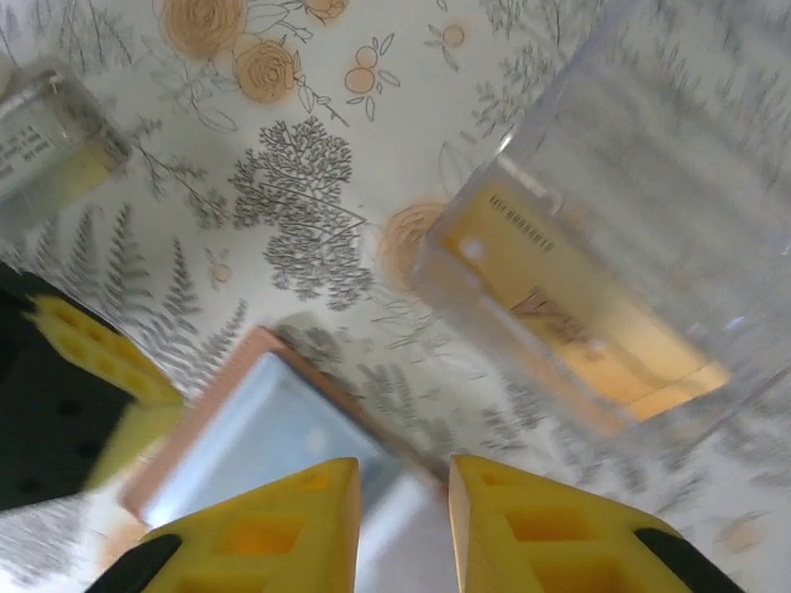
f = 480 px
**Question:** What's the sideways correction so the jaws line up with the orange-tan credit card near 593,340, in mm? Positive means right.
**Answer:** 63

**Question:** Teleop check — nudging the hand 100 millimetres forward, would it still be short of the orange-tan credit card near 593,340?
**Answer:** No

